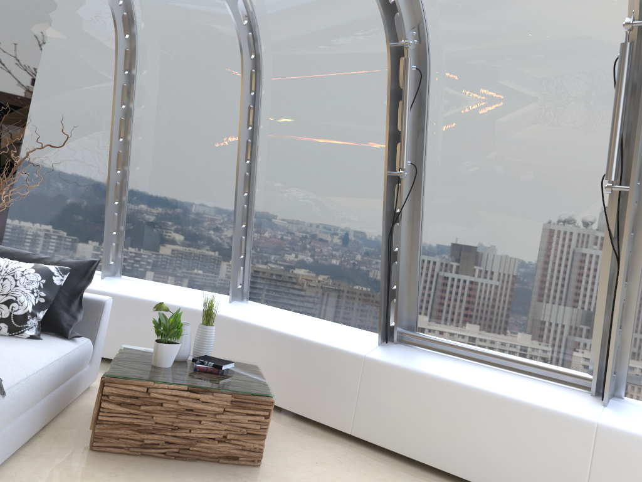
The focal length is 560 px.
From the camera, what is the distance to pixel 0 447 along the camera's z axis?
2544mm

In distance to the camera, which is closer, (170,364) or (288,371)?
(170,364)

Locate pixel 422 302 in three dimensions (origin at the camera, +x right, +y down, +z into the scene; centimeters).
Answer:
(78, 47, 428)

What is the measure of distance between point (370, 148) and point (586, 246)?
1.71 m

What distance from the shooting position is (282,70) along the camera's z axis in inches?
186

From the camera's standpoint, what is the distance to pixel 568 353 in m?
3.69

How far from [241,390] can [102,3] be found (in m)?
3.54

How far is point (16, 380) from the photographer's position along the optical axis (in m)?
2.68

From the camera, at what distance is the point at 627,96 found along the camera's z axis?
308 cm

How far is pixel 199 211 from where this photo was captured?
5.27 m

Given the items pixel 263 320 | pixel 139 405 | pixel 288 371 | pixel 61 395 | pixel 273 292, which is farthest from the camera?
pixel 273 292

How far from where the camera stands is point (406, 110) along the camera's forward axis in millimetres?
3795

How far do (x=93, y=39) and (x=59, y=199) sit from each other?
5.07ft

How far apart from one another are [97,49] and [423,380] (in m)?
3.98

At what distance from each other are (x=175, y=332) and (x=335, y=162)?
192cm

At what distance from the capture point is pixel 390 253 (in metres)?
4.09

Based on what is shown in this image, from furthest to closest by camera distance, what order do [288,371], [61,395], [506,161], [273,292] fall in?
[273,292]
[288,371]
[506,161]
[61,395]

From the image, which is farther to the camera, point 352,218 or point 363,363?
point 352,218

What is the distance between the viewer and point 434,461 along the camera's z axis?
3.63 metres

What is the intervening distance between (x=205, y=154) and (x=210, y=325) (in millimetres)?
1887

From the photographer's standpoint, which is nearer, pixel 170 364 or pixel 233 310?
pixel 170 364

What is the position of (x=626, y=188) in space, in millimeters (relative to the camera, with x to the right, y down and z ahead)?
(1702, -292, 3096)

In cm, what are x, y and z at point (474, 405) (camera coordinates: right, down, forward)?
(98, 105, 353)
